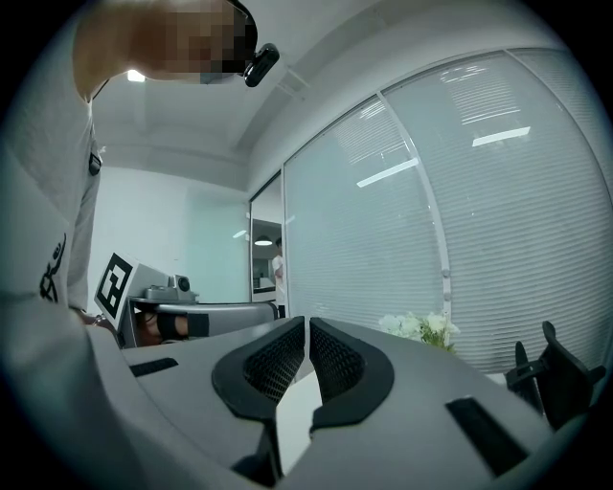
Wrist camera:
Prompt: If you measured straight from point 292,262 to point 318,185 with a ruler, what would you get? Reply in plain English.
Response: Going straight from point 292,262 to point 318,185 covers 67.9 centimetres.

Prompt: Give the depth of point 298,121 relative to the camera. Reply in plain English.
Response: The picture puts point 298,121 at a depth of 134.0 centimetres.

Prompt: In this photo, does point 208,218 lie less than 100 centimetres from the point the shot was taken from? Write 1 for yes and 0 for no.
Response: 0

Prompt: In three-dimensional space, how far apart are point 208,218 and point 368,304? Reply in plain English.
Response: The straight-line distance between point 208,218 and point 368,304 is 208.5 centimetres.

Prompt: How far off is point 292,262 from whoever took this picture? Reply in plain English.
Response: Seen from the camera, point 292,262 lies at a depth of 124.5 centimetres.

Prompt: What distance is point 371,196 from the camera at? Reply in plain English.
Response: In this image, the depth of point 371,196 is roughly 77.0 centimetres.

